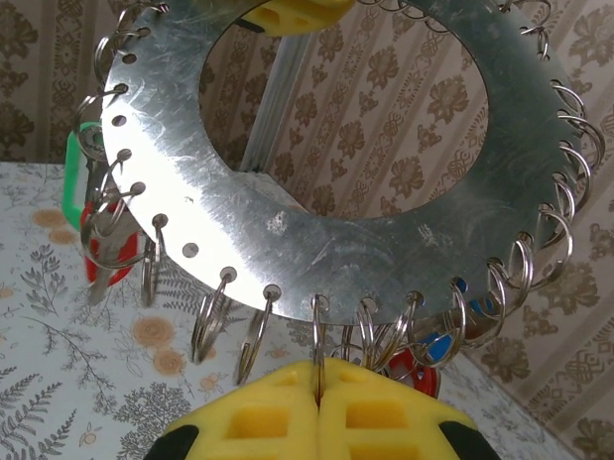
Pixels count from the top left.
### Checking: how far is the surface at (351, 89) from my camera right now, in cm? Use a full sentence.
The camera is separated from the surface at (351, 89) by 72.5 centimeters.

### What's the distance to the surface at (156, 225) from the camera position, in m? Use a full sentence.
The surface at (156, 225) appears at a camera distance of 0.098 meters.

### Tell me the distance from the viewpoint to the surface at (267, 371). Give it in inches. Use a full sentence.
From where the picture was taken, the surface at (267, 371) is about 15.9 inches away.

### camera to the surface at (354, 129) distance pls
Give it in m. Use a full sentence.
The camera sees the surface at (354, 129) at a depth of 0.724 meters.

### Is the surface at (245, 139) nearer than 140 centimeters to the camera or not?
Yes

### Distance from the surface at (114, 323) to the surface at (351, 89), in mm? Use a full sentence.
distance from the surface at (351, 89) to the surface at (114, 323) is roughly 565 millimeters

